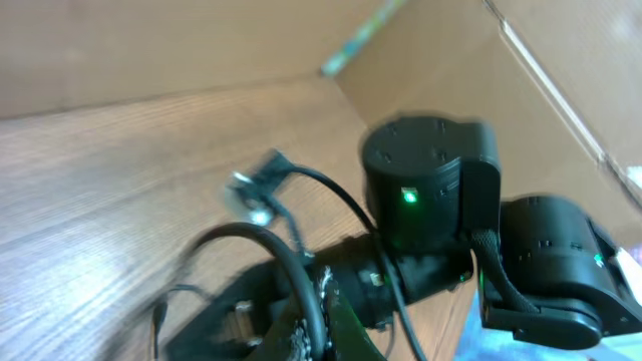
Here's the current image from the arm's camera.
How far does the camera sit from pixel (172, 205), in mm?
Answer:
~520mm
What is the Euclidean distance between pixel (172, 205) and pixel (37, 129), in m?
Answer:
~0.204m
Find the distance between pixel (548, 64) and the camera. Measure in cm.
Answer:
~74.1cm
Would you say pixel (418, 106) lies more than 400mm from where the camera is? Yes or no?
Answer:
yes
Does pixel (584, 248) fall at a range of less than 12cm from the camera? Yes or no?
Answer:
no
